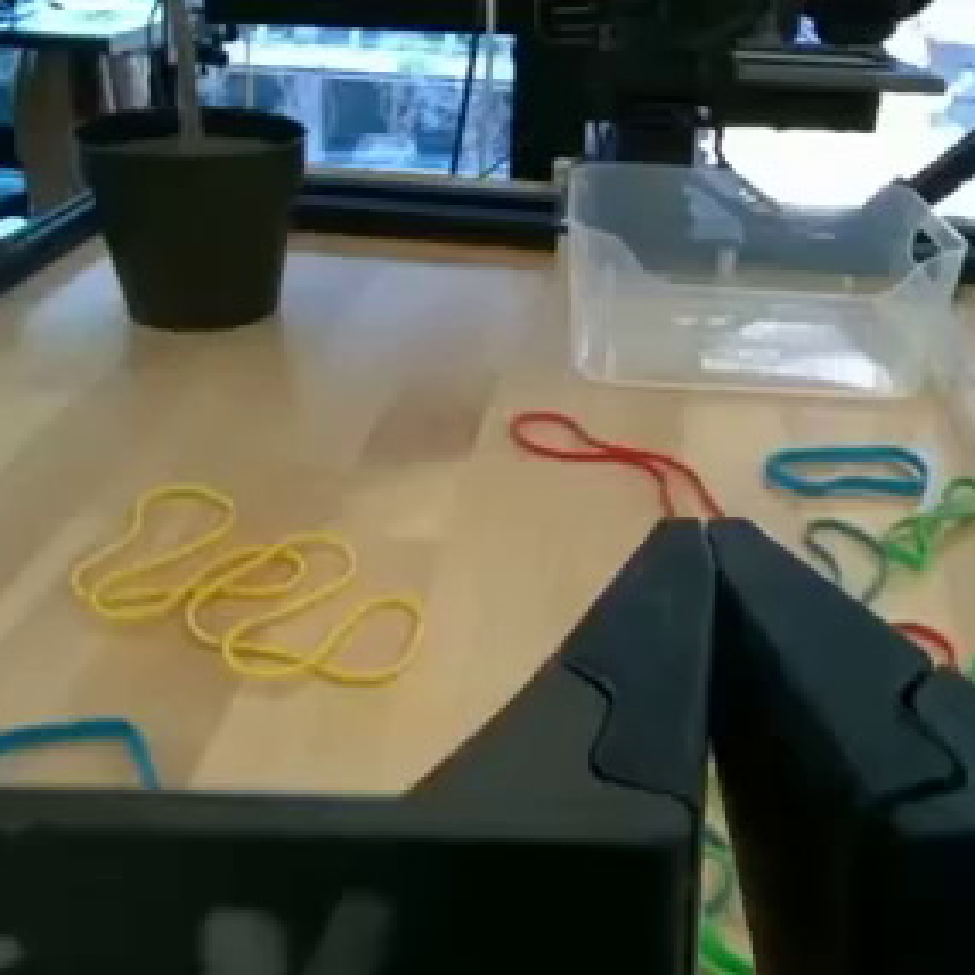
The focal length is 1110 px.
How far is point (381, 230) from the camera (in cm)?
75.7
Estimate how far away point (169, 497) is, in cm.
43.4
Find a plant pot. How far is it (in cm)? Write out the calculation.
Position in the image: (193, 193)
Edge pixels: (100, 220), (289, 220)
Apparent size = 289 - 100 = 189 px
Physical size ≈ 9.3 cm
Distance = focal length × physical size / apparent size = 1110 × 9.3 / 189 = 54.6 cm
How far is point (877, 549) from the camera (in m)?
0.433
